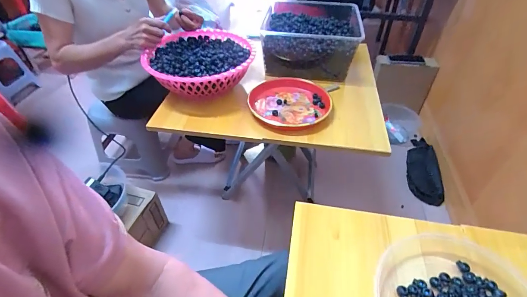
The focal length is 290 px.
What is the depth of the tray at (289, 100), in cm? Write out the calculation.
Endpoints: (247, 102), (332, 102)
Actual span ≈ 23.0 cm
Apparent span = 332 − 247 = 85 px
Depth = focal length × actual span / apparent span = 290 × 23.0 / 85 = 78.5 cm
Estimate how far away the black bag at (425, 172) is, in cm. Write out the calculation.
Endpoints: (421, 137), (435, 206)
Actual span ≈ 31.8 cm
Apparent span = √((435 − 421)² + (206 − 137)²) = 70 px
Depth = focal length × actual span / apparent span = 290 × 31.8 / 70 = 131.7 cm
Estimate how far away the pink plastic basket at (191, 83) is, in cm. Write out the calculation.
Endpoints: (141, 66), (255, 50)
Actual span ≈ 32.5 cm
Apparent span = √((255 − 141)² + (66 − 50)²) = 115 px
Depth = focal length × actual span / apparent span = 290 × 32.5 / 115 = 82.0 cm
